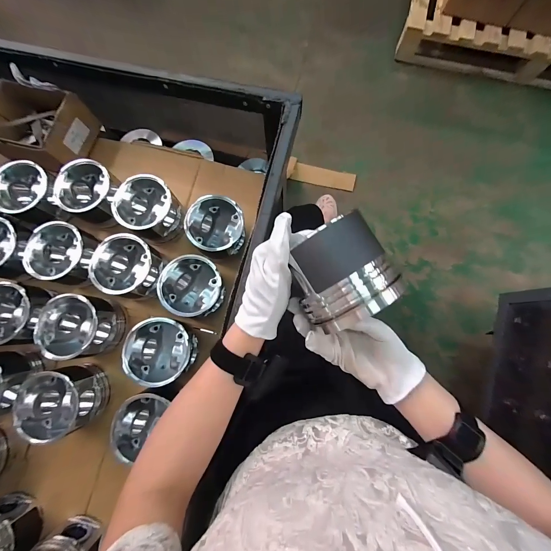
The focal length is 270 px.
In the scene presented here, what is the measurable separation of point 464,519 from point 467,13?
1794mm

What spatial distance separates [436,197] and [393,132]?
1.369 ft

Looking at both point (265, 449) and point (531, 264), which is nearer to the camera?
point (265, 449)

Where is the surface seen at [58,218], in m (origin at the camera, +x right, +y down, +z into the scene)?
(-0.472, -0.124, 0.577)

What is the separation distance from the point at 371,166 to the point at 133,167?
1.224 m

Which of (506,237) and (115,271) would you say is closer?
(115,271)

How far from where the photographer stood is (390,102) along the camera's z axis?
1344 mm

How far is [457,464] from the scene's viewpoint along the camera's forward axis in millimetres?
294

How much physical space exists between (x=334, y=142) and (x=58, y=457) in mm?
1650

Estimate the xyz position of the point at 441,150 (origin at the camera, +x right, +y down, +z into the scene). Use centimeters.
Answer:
(78.1, -58.8, 125.0)

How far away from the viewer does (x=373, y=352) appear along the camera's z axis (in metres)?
0.324

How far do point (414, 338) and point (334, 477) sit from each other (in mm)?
1144

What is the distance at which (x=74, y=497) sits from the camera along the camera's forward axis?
0.574 meters

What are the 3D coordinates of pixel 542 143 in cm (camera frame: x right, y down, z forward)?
(129.0, -63.7, 128.3)

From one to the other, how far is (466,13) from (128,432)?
192.7 centimetres

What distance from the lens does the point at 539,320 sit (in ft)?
2.424

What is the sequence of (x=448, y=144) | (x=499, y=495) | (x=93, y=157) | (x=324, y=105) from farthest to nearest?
1. (x=324, y=105)
2. (x=448, y=144)
3. (x=93, y=157)
4. (x=499, y=495)

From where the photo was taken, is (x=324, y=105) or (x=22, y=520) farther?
(x=324, y=105)

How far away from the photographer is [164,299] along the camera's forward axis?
0.488 metres

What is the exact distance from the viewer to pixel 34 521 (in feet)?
1.561

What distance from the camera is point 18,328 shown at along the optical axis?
47.3 centimetres

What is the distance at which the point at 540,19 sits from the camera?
1.145 m

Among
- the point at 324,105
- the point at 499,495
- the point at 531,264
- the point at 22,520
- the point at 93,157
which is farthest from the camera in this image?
the point at 324,105
